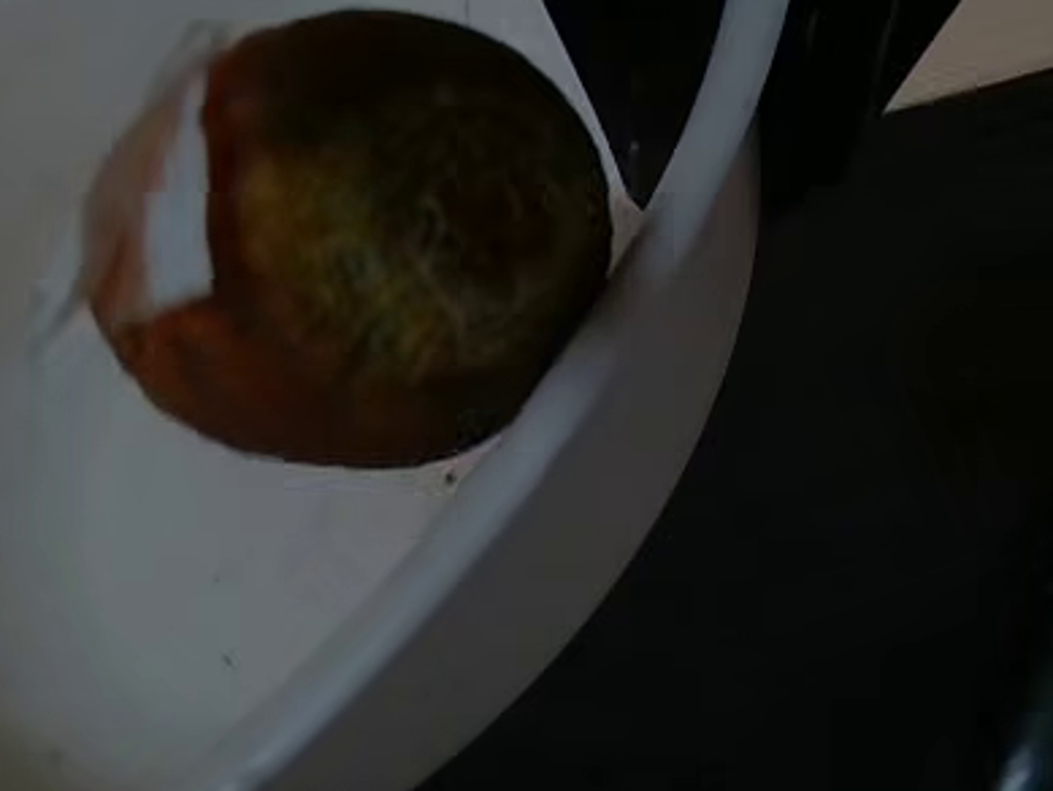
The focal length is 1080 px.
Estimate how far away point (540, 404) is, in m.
0.064
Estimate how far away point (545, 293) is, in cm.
6.8
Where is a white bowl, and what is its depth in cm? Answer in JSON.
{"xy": [98, 662], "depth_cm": 14.2}
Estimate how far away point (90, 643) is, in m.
0.144
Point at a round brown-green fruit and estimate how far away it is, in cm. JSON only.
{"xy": [404, 220], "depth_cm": 6.5}
